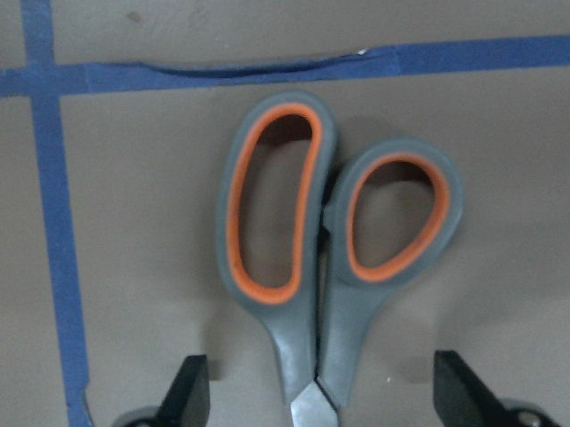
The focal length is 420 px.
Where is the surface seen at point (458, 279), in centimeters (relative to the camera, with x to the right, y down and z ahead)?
(6.1, 2.3, 14.7)

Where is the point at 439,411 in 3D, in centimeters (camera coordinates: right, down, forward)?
(5.3, 6.9, 14.4)

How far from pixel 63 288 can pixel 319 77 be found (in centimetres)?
11.6

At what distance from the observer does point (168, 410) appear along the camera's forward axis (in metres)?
0.113

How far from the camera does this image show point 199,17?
138 mm

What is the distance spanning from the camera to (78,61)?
0.141 metres

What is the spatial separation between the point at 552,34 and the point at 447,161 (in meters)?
0.055

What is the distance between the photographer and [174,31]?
0.139 metres

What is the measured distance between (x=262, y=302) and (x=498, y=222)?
8.6 centimetres

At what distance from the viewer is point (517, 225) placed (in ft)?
0.473

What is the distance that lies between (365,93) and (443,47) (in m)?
0.029

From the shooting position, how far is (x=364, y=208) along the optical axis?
0.473 feet

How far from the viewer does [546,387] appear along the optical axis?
150mm

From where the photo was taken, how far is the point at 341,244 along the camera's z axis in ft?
0.445

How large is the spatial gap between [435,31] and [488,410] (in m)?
0.116

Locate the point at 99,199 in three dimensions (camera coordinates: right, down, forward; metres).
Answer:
(-0.065, -0.005, 0.146)

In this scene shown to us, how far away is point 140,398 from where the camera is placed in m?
0.154

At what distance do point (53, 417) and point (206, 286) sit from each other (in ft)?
0.254
